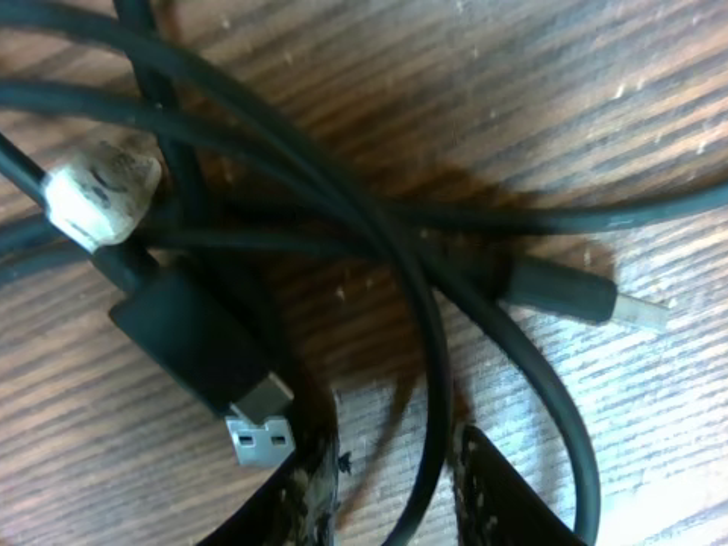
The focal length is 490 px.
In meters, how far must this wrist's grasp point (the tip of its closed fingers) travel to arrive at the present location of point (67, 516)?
0.071

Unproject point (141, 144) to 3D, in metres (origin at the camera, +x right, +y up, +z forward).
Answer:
(-0.033, 0.019, 0.076)

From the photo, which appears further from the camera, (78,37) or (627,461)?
(627,461)

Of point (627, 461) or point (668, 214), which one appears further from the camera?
point (627, 461)

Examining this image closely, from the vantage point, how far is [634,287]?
8.0cm

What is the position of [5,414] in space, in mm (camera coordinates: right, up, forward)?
(-67, -27, 97)

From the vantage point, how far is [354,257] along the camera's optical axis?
3.09 inches

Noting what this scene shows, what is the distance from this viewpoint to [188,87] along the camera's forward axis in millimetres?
72

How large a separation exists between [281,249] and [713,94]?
0.068 m

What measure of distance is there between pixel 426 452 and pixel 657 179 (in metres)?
0.062

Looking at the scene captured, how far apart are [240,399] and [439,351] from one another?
0.108 feet

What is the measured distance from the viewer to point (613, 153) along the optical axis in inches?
2.83

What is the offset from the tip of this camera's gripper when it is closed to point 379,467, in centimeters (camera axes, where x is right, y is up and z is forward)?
(-0.4, -0.5, 0.3)

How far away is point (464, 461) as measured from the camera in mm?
83

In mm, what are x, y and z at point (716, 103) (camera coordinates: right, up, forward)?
(52, 25, 68)

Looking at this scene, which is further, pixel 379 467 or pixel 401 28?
pixel 379 467

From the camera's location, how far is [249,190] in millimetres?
77

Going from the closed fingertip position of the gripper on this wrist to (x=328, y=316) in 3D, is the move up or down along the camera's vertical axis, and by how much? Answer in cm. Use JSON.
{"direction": "up", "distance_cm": 2.7}

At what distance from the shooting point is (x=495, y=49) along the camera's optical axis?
0.222 feet

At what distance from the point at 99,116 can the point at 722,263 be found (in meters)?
0.099

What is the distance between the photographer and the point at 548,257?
7.9 cm

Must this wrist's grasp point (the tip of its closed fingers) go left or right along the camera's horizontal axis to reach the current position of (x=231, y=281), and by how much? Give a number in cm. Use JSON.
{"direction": "left", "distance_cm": 2.8}

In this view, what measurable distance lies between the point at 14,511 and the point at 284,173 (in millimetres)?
94

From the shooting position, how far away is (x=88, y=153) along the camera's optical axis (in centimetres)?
7.0

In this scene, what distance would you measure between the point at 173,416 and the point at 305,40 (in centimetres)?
7.0
